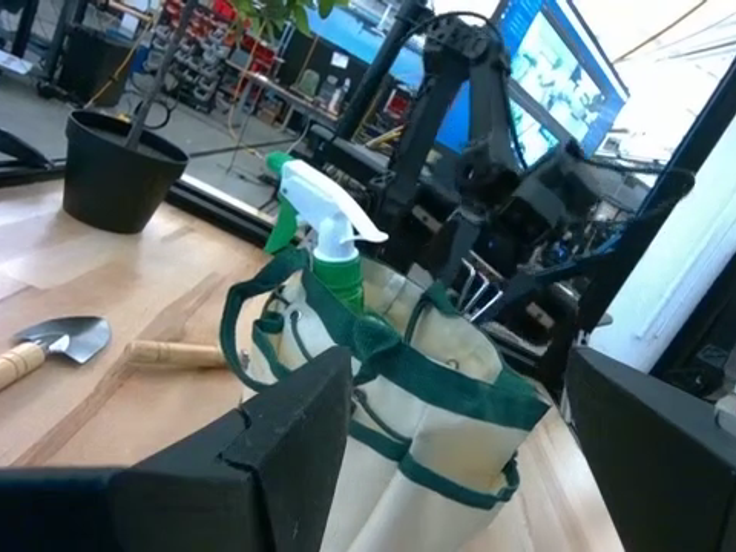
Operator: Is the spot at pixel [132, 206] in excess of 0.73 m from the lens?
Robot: no
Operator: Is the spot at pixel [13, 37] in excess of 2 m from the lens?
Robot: yes
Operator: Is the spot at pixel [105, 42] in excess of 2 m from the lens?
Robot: yes
